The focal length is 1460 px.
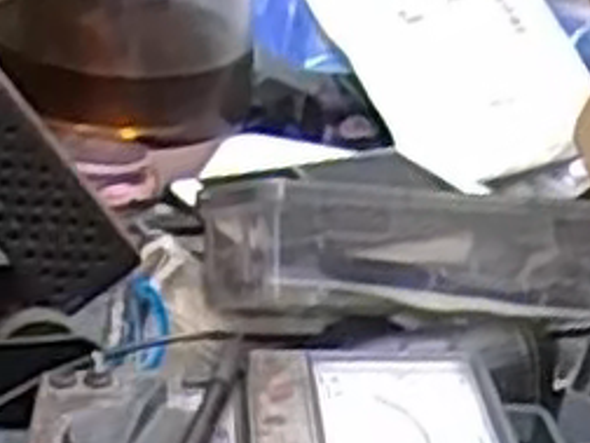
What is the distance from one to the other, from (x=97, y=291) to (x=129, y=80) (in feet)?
0.624

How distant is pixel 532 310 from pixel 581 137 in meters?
0.153

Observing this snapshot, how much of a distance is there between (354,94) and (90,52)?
0.203m

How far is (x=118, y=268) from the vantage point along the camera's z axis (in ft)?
1.903

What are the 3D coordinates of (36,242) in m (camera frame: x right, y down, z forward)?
(-0.101, 0.008, 0.563)

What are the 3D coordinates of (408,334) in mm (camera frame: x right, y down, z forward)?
(45, 45, 599)

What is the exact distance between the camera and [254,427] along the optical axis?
50.1cm

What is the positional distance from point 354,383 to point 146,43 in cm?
26.1

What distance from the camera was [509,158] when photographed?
819 mm

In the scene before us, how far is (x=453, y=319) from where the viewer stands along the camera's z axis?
1.995ft

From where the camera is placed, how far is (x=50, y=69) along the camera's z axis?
73.0 cm

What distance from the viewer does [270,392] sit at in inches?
20.63

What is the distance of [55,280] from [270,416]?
116 mm

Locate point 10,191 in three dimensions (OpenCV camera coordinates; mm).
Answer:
(-108, -12, 550)

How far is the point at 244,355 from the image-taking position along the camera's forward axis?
1.818 feet

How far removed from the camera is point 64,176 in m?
0.555

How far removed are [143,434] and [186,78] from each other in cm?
29.8

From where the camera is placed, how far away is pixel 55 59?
28.68 inches

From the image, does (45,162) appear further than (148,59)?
No
